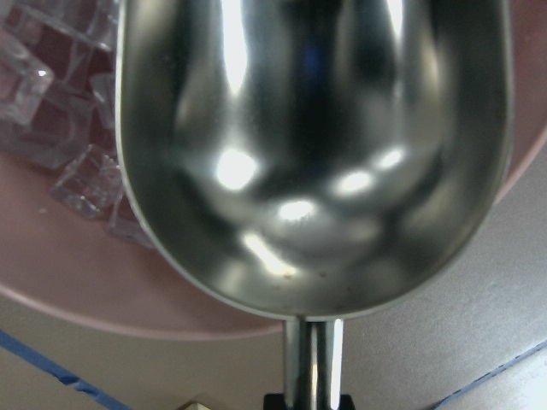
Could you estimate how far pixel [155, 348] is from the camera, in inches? 10.5
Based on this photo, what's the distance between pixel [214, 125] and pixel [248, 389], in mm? 256
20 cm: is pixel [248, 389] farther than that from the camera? yep
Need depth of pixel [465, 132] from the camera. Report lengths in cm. 10.8
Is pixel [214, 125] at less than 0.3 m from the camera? yep
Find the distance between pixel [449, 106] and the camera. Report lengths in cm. 11.0
